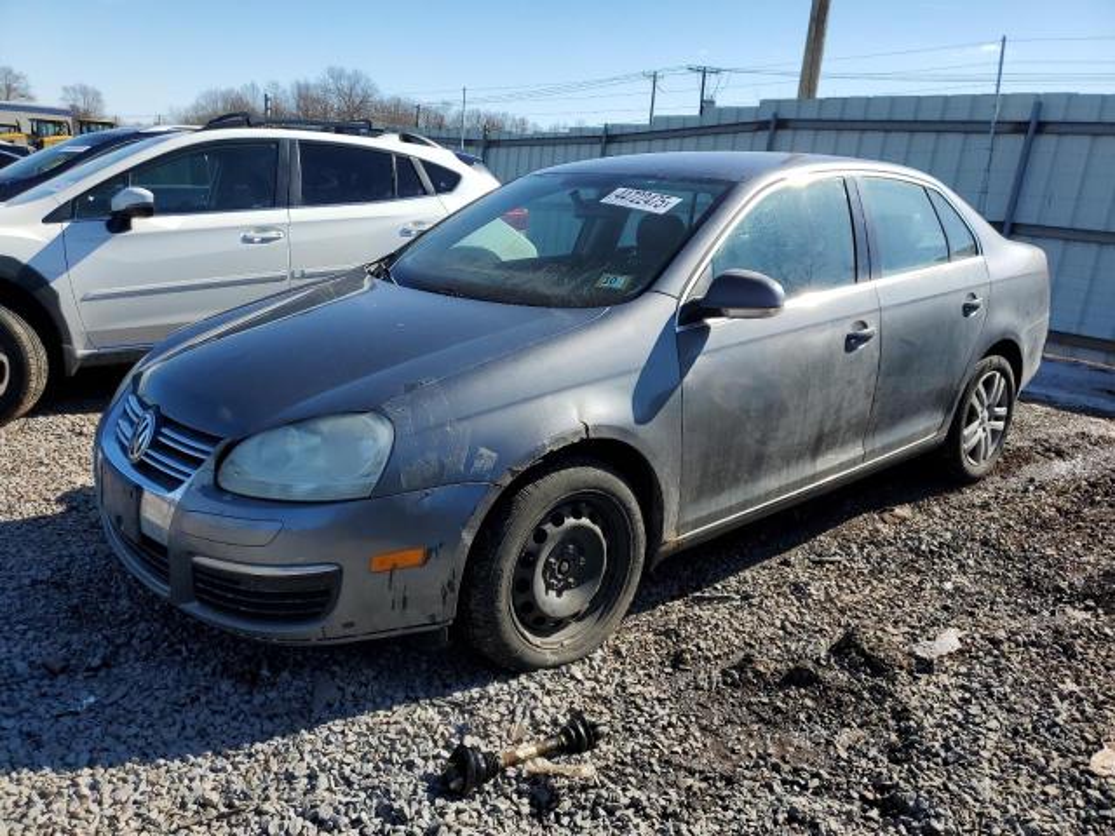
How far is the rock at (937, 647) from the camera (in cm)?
329.4
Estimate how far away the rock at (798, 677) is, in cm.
302.3
